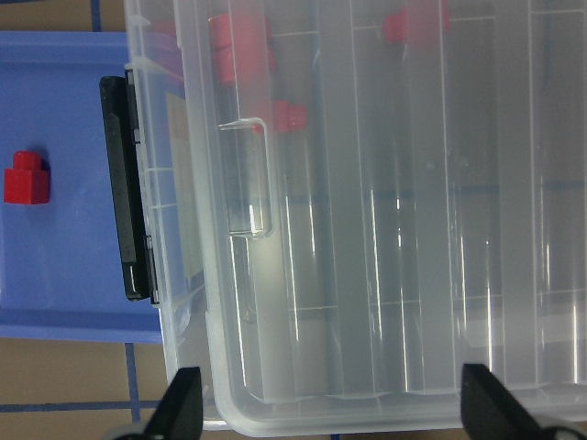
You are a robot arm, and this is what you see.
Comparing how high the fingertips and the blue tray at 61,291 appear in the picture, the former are lower.
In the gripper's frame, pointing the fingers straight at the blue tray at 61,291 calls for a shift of 29 cm to the left and 6 cm down.
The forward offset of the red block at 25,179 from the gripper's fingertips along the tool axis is 30 cm.
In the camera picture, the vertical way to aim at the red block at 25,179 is up.
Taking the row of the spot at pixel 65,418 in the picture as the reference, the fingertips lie above it.
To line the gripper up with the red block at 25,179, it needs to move 30 cm to the left.
